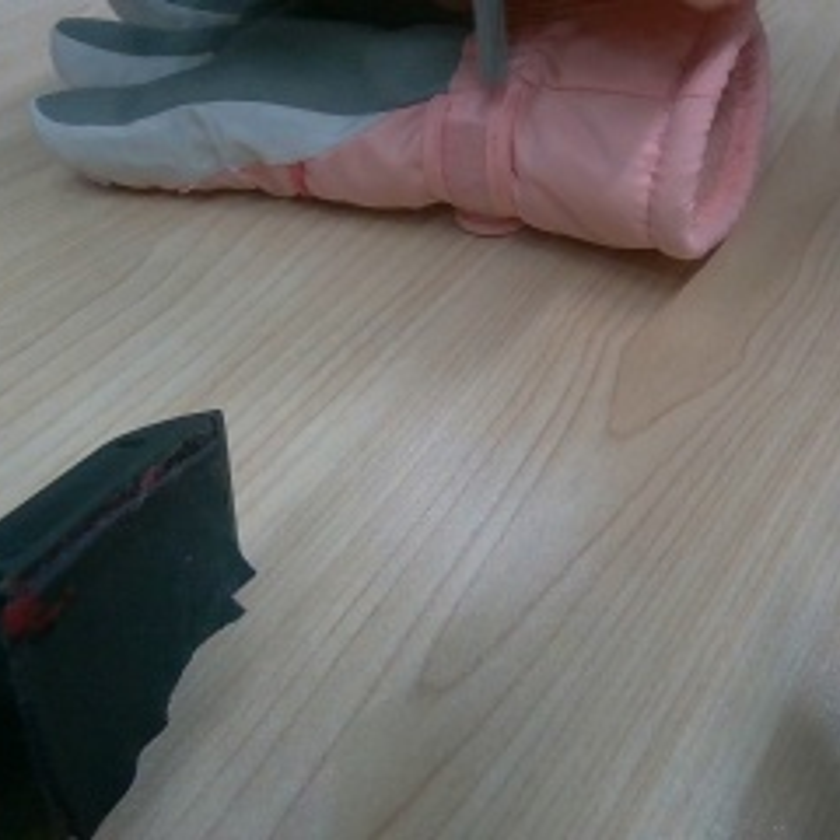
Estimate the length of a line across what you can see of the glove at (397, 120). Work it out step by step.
True size ≈ 19.0 cm
Opposite edges: (36, 110), (760, 132)
Apparent size = √((760 - 36)² + (132 - 110)²) = 724 px
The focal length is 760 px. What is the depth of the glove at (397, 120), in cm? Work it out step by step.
Depth = focal length · true size / apparent size = 760 · 19.0 / 724 = 19.9 cm
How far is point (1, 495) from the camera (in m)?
0.15
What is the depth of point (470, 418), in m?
0.15
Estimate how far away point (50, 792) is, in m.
0.06
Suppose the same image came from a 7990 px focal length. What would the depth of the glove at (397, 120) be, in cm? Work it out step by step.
Depth = focal length · true size / apparent size = 7990 · 19.0 / 724 = 209.7 cm
